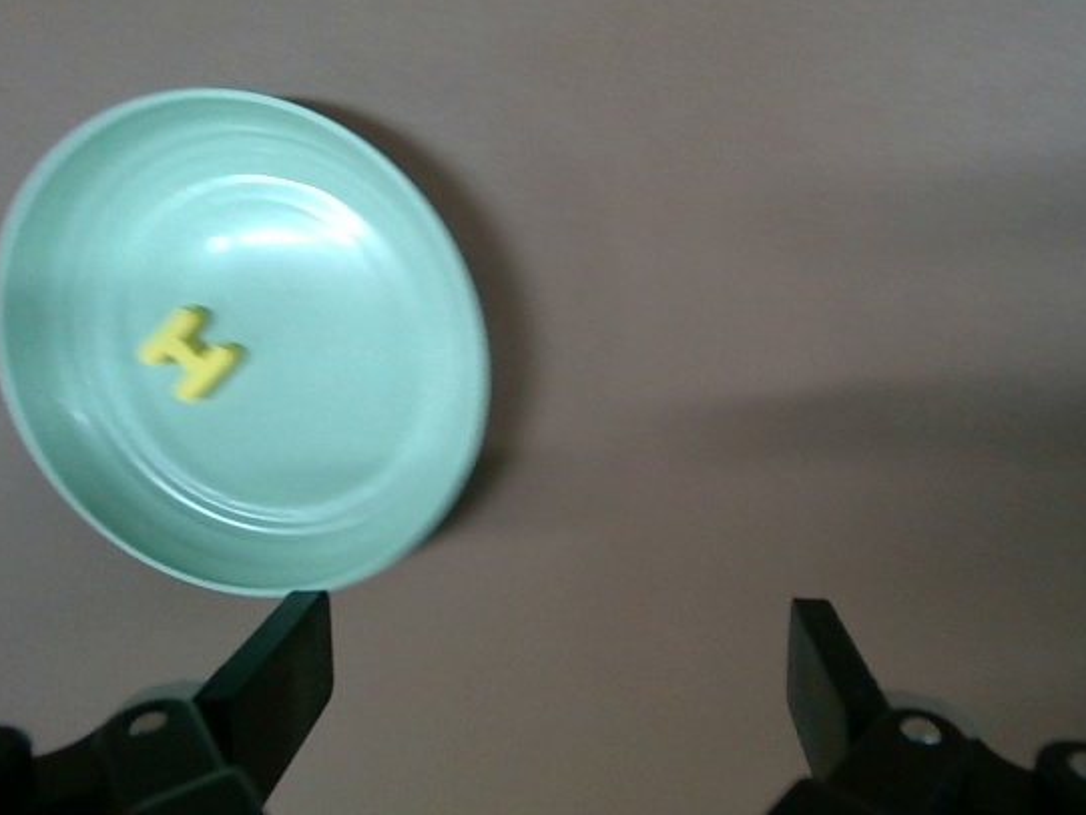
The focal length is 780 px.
Q: How broad is the round pale green plate?
A: Around 20.0 centimetres
